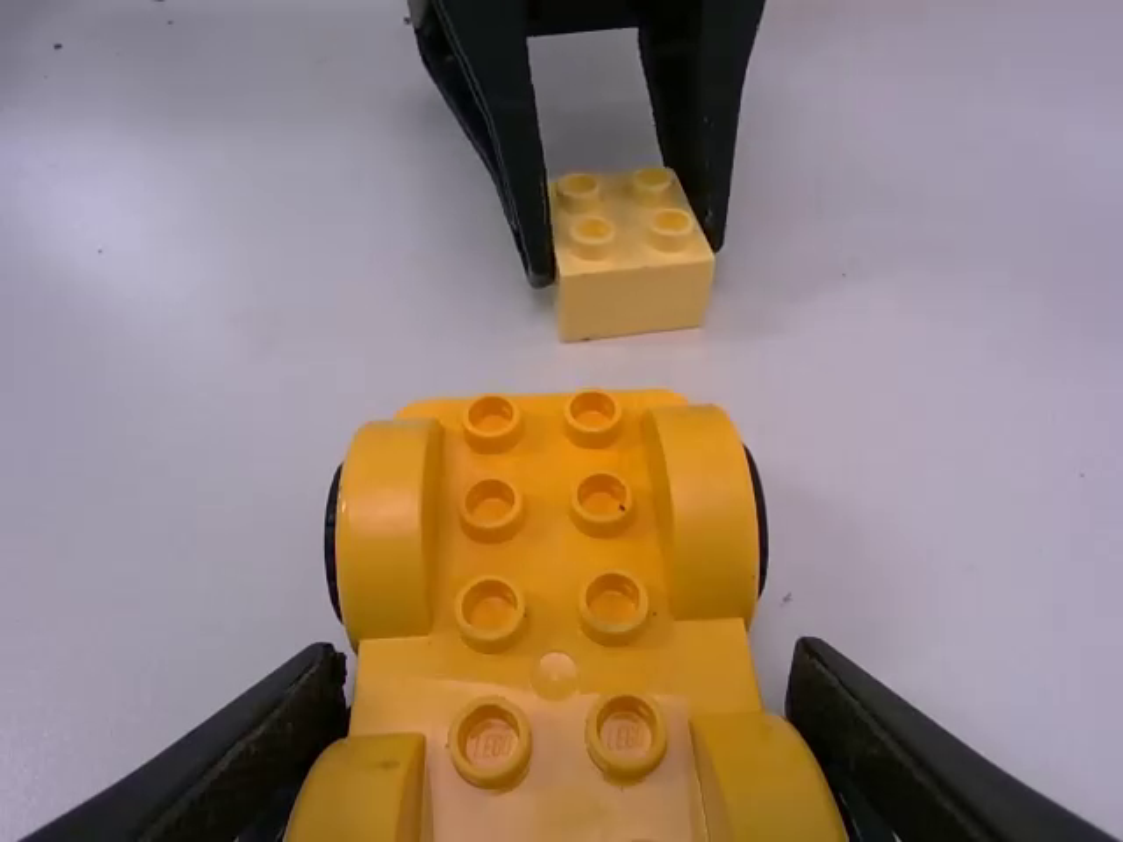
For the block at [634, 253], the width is 3.1cm.
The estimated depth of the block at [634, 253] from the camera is 14.0cm.
